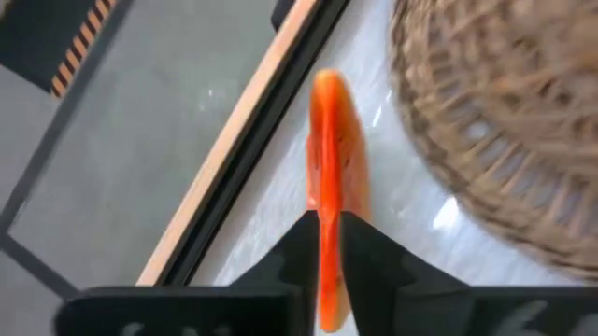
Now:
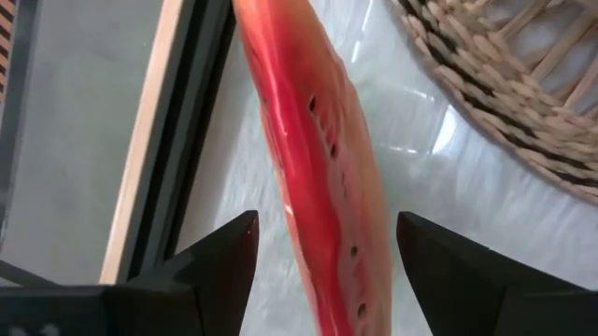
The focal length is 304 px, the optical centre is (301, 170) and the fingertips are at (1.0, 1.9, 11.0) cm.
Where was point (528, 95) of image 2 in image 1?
[485, 186]
